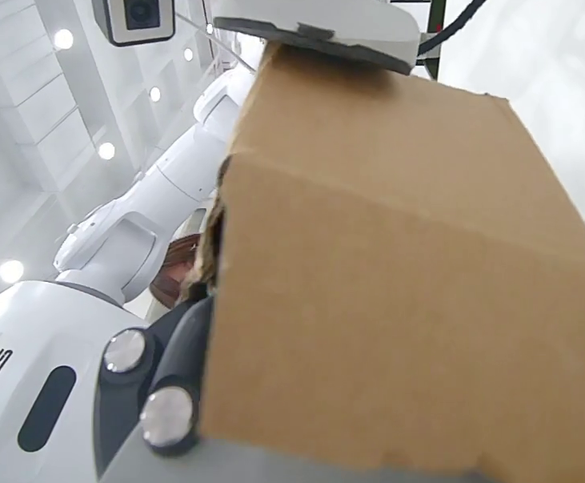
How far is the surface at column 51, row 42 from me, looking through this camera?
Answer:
roughly 420.8cm
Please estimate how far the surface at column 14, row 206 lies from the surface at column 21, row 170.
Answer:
roughly 41.3cm
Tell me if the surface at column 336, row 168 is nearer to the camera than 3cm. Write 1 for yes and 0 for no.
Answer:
0
